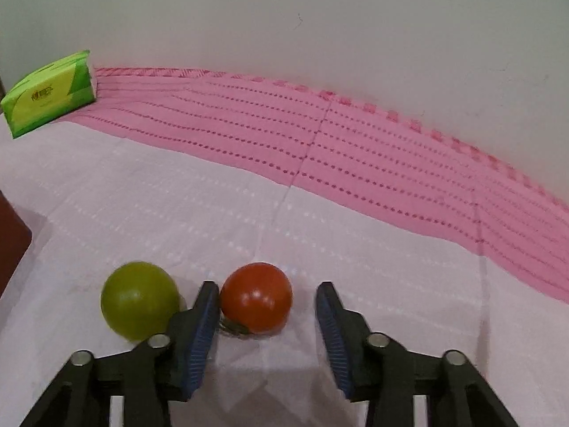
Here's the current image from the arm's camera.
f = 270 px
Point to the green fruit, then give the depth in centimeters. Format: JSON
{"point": [137, 306], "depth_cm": 9.5}
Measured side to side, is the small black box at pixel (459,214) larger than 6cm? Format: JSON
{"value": null}
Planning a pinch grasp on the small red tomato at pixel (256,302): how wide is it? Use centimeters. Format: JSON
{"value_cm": 3.0}
